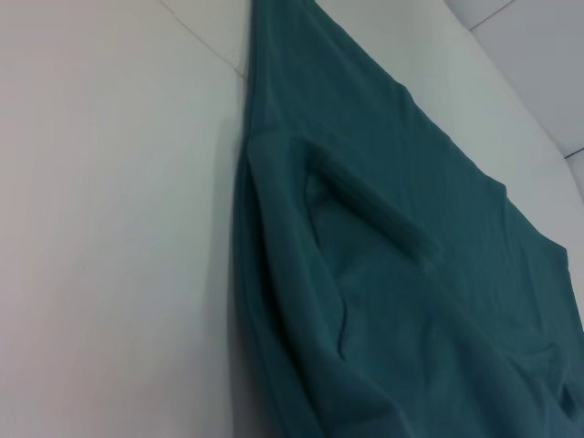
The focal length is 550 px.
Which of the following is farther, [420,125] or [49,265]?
[420,125]

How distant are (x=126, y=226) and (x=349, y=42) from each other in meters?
0.320

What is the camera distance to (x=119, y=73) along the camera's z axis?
0.246m

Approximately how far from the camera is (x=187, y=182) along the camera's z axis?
0.248 metres

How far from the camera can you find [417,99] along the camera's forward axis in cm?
55.0

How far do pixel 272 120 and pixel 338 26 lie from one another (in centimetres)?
18.4

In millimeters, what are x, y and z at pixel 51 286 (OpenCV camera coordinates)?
(-75, 20, 179)

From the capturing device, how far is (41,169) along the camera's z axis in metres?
0.195

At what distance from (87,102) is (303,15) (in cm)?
24.0

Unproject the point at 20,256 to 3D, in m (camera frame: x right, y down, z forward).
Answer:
(-0.083, 0.011, 0.175)

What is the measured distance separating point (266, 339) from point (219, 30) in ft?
0.609

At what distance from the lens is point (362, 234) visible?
1.120ft

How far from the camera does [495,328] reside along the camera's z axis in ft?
1.436

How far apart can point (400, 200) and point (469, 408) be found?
0.149 metres

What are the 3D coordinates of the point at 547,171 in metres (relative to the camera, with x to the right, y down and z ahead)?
(0.417, -0.083, 0.897)

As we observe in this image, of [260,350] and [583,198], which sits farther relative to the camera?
[583,198]

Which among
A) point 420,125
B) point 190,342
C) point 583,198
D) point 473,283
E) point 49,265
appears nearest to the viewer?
point 49,265

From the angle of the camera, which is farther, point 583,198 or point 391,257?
point 583,198

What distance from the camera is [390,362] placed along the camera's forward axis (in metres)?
0.303

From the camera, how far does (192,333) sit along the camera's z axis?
0.214 meters

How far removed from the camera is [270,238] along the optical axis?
0.267 metres

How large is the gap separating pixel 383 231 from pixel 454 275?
0.350ft

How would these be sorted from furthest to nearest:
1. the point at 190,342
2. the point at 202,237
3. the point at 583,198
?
the point at 583,198 > the point at 202,237 > the point at 190,342
